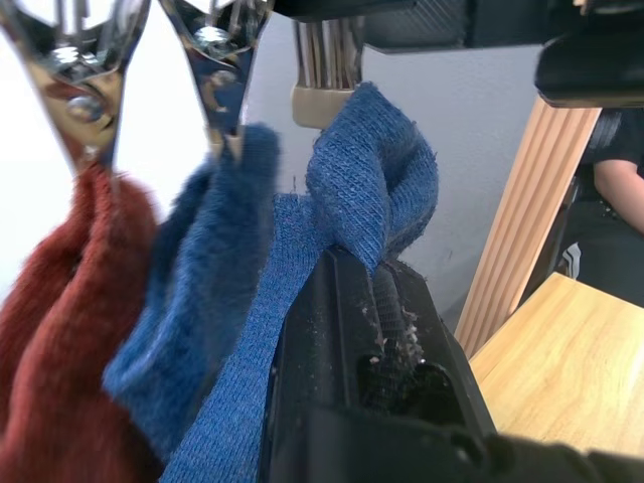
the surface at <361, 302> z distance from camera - 2.7 in
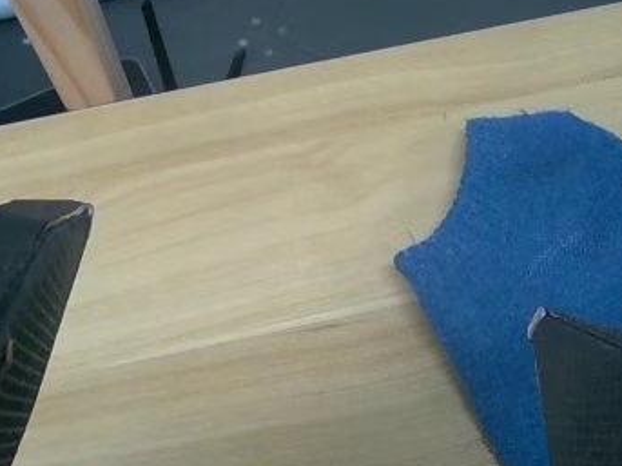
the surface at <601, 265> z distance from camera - 9.2 in
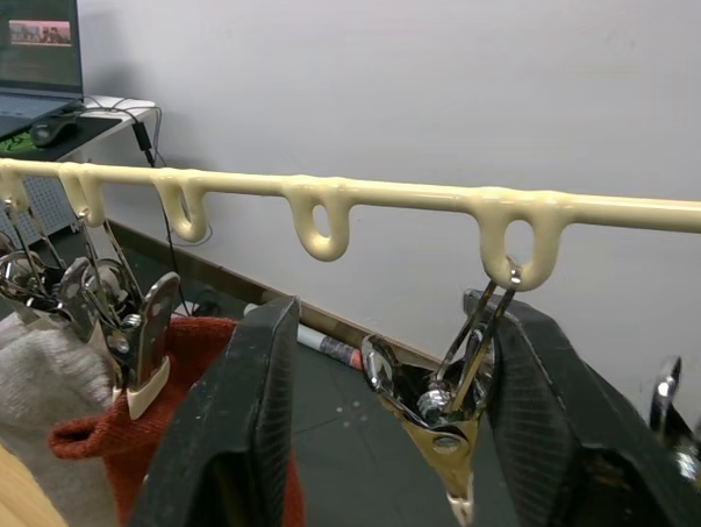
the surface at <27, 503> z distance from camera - 12.0 in
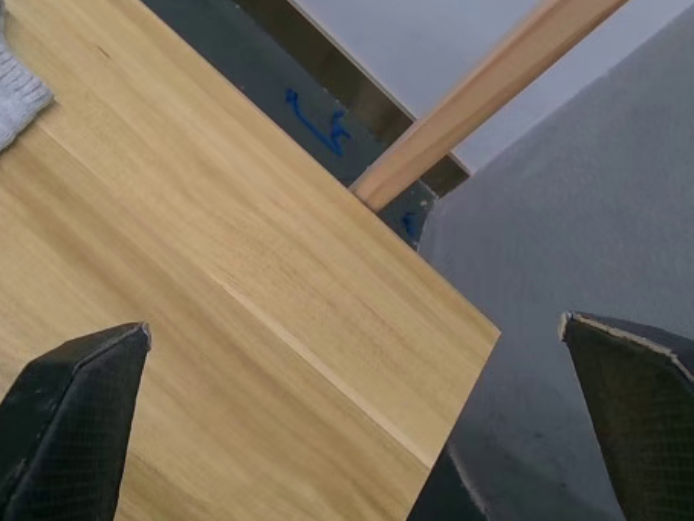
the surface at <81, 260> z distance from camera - 9.4 in
